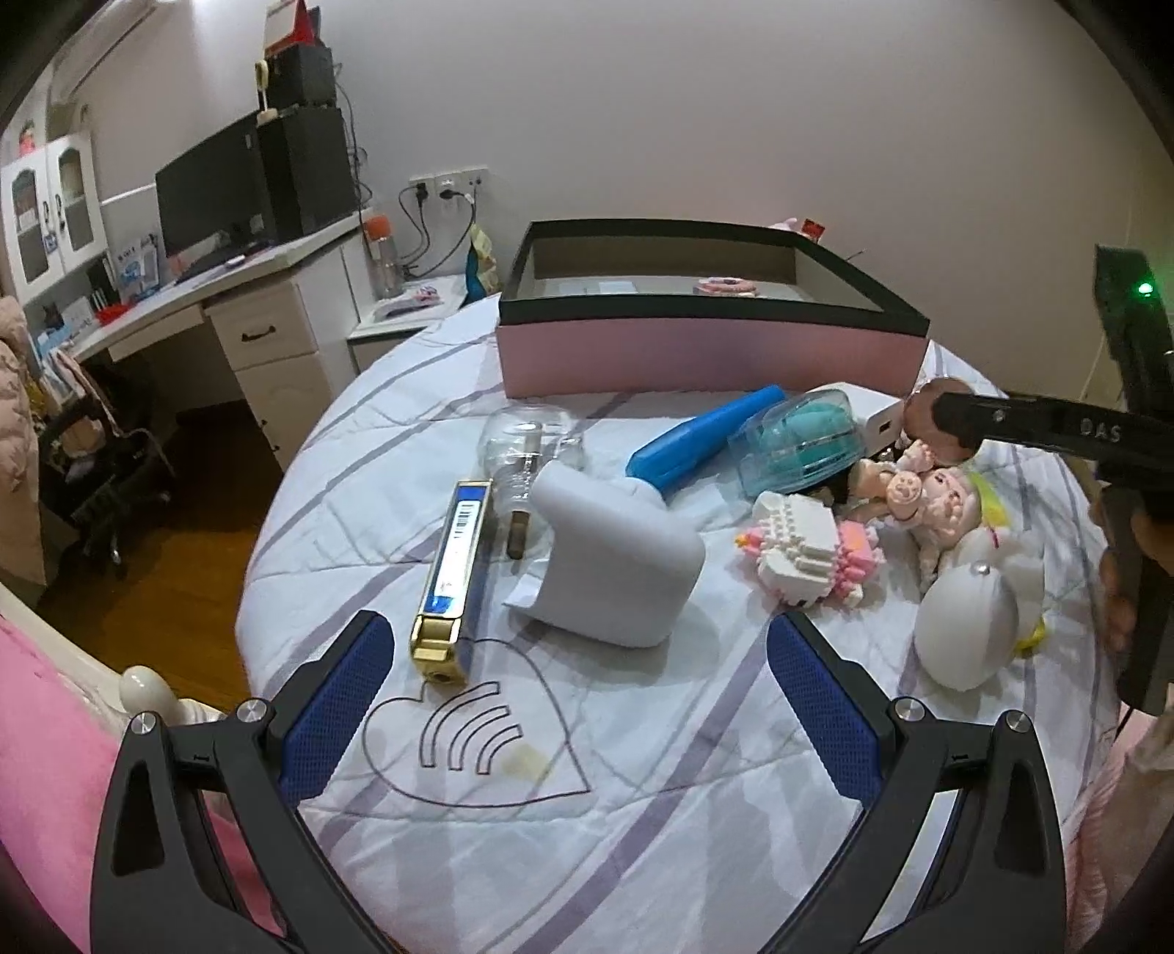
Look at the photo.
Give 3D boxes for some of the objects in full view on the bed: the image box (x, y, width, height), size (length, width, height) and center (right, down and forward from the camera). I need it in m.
- white curved plastic object: [506, 461, 199, 187], [0.058, 0.031, 0.048], [0.004, 0.028, 0.135] m
- white and pink block toy: [736, 492, 148, 115], [0.057, 0.036, 0.022], [0.083, 0.030, 0.150] m

